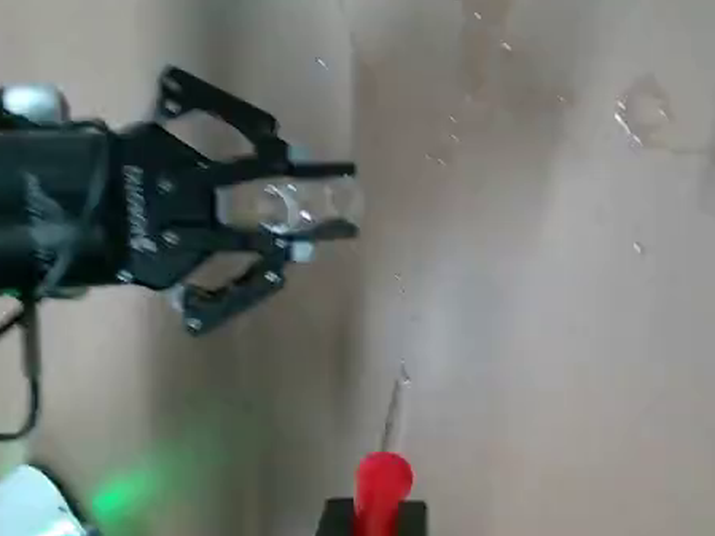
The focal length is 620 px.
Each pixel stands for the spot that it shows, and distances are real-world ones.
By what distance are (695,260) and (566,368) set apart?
0.119 m

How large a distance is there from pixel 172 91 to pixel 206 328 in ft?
0.380

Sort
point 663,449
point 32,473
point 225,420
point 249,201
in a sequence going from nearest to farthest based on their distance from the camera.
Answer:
point 249,201 → point 663,449 → point 225,420 → point 32,473

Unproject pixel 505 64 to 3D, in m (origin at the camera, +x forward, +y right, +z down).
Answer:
(0.416, 0.100, -0.136)

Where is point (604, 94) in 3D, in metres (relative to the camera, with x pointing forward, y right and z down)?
(0.385, 0.156, -0.110)

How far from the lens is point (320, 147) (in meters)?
0.513

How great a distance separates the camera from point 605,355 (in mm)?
423

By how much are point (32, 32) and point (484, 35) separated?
0.493m

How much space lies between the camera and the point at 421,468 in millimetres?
538

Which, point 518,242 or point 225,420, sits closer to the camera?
point 518,242

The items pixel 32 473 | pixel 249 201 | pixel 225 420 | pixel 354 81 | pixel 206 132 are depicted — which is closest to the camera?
pixel 249 201

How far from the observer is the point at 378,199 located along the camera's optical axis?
495 mm

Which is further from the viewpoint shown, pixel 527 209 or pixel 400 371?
pixel 400 371

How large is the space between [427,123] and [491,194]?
0.071 metres

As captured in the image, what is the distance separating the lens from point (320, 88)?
1.641ft

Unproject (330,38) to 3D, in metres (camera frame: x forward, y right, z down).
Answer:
(0.485, -0.019, -0.174)

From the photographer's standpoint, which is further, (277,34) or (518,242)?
(277,34)

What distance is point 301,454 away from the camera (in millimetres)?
617

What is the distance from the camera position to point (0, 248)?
0.265 meters

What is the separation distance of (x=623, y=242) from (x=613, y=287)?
32 millimetres

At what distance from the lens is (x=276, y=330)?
59.2 centimetres

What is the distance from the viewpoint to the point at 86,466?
2.786ft

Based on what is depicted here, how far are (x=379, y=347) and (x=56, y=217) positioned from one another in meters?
0.310
